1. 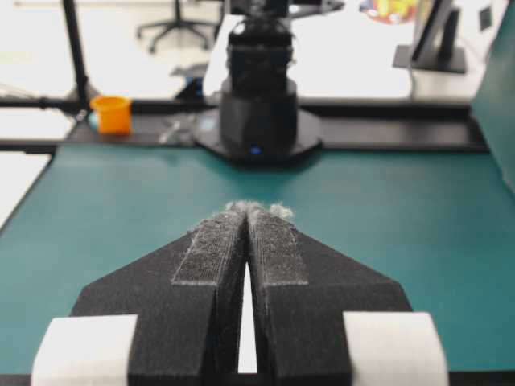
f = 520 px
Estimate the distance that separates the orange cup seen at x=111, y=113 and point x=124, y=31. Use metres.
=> 2.45 meters
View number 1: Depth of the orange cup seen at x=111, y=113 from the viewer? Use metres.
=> 0.85 meters
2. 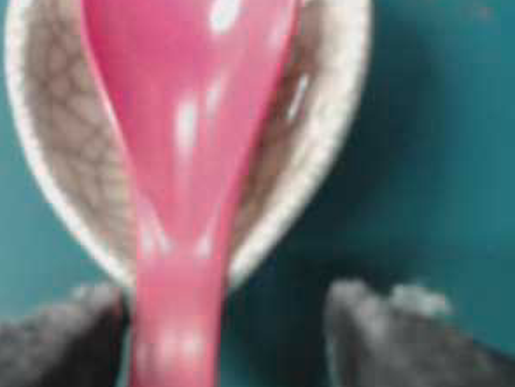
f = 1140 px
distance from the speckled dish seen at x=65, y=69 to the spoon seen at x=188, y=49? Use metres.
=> 0.02 meters
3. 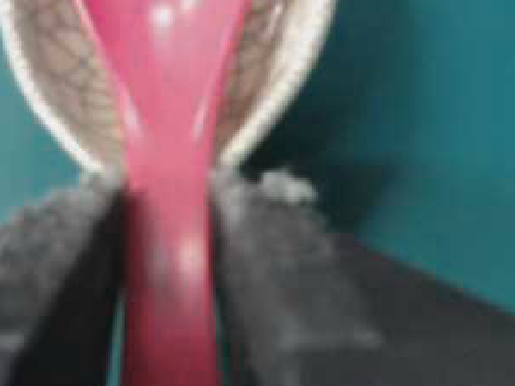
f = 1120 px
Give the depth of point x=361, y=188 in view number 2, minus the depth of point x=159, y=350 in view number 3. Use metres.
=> 0.05 meters
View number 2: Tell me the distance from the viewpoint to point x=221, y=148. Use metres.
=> 0.19 meters
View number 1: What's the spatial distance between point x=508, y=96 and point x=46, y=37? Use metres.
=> 2.48 meters
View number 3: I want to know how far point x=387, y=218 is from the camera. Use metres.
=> 0.20 meters
